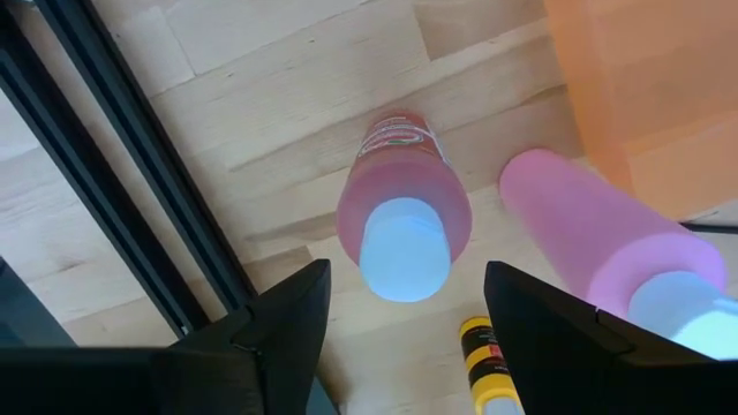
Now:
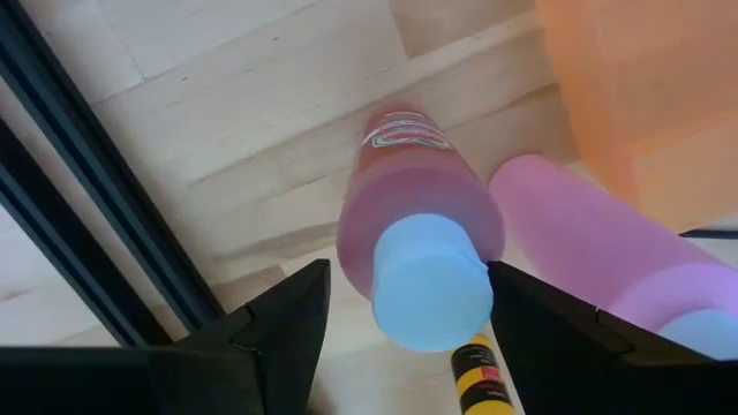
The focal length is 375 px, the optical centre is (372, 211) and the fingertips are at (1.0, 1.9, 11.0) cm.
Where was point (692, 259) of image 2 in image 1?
[669, 230]
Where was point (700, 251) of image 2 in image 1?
[682, 228]
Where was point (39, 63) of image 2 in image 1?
[110, 61]
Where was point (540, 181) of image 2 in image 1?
[546, 171]
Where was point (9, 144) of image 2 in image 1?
[77, 130]
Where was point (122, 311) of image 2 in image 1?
[165, 284]
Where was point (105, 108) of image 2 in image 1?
[160, 101]
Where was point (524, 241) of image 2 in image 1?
[529, 224]
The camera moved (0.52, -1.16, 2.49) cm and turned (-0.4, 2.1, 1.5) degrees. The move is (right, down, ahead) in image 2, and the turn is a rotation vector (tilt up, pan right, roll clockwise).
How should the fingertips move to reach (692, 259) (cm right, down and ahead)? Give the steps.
Match in image 1: (669, 230)
Lens distortion: small
With the camera's turn undone = (669, 230) rotated by (0.4, -2.1, -1.5) degrees = (648, 220)
Shift in x = 648 − 692 = -44 px
Pixels from centre = 648 − 372 = 276 px
Depth = (focal length × move right − pixels from centre × move ahead) ÷ shift = (375 × 0.52 − 276 × 2.49) ÷ (-44) = (195 − 687.24) ÷ (-44) = -492.24 ÷ (-44) = 11.2 cm
Right of the camera ≈ 9.7 cm
Down from the camera ≈ 1.5 cm
Offset = (right, down, depth) − fingertips = (9.7, 1.5, 11.2) − (1.0, 1.9, 11.0) = (8.7, -0.4, 0.2) cm
Would closing now pinch that exact spot? no
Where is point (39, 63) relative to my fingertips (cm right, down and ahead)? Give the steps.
Match in image 1: (110, 61)
Lens distortion: small
With the camera's turn undone = (110, 61) rotated by (0.4, -2.1, -1.5) degrees = (84, 61)
Shift in x = 84 − 39 = 45 px
Pixels from centre = 84 − 372 = -288 px
Depth = (focal length × move right − pixels from centre × move ahead) ÷ shift = (375 × 0.52 − (-288) × 2.49) ÷ 45 = (195 − (-717.12)) ÷ 45 = 912.12 ÷ 45 = 20.3 cm
Right of the camera ≈ -18.3 cm
Down from the camera ≈ -8.1 cm
Offset = (right, down, depth) − fingertips = (-18.3, -8.1, 20.3) − (1.0, 1.9, 11.0) = (-19.3, -10.0, 9.3) cm
Would closing now pinch that exact spot? no
